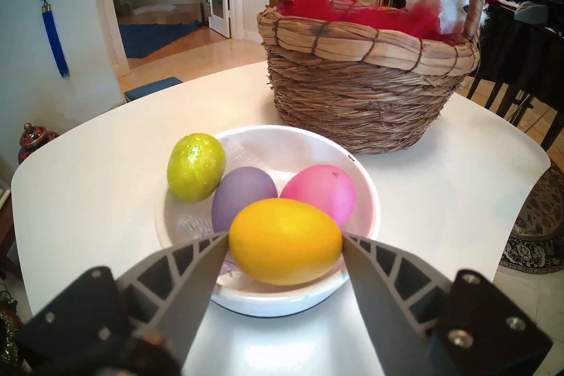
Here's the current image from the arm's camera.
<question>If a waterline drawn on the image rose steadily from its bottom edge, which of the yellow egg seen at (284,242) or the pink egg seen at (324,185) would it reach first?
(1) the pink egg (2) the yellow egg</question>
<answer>(2)</answer>
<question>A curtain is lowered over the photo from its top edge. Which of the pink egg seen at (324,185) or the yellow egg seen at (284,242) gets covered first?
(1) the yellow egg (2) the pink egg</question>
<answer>(2)</answer>
